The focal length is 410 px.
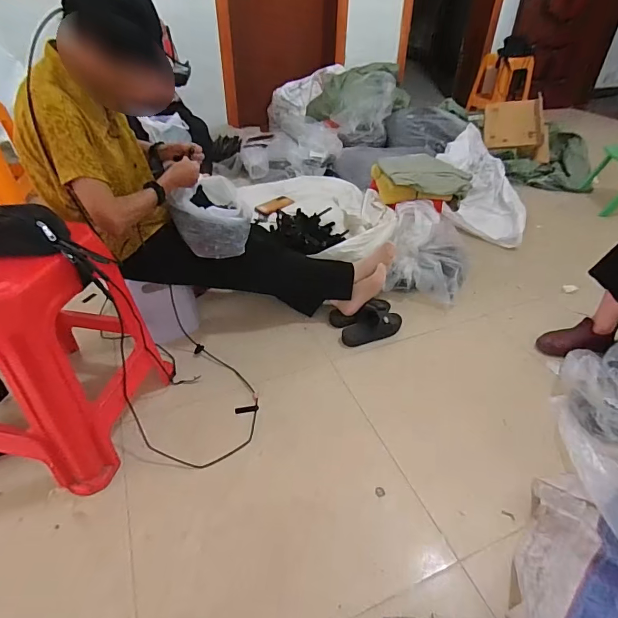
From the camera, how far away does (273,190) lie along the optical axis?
1744mm

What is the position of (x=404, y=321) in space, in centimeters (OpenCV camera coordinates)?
(30.6, 4.2, 132.7)

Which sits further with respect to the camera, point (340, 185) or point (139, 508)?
point (340, 185)

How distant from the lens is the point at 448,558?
2.647ft

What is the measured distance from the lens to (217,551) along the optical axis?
0.813 m

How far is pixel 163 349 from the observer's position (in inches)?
46.78

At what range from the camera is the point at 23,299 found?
711 millimetres

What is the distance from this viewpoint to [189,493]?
89.3 cm

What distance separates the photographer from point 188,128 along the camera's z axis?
2.020 metres

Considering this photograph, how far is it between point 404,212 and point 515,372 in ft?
2.125

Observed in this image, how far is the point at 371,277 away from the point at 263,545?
2.636 feet

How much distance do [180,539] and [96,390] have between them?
14.47 inches

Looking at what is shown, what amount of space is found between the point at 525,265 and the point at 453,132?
98.3 centimetres

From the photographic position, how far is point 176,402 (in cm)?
105.8

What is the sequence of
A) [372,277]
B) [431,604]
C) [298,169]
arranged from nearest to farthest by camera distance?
[431,604] → [372,277] → [298,169]

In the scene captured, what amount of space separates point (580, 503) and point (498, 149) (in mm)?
1835

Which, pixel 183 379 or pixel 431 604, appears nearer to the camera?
pixel 431 604

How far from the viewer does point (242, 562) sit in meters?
0.805

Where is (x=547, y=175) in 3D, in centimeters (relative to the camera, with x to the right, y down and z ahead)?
(121.9, -68.6, 210.8)

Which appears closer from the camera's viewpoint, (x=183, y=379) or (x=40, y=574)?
(x=40, y=574)

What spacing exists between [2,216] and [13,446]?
0.484m

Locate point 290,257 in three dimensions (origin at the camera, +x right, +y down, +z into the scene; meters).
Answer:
(-0.058, -0.160, 1.288)

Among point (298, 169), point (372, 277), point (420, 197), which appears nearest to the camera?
point (372, 277)
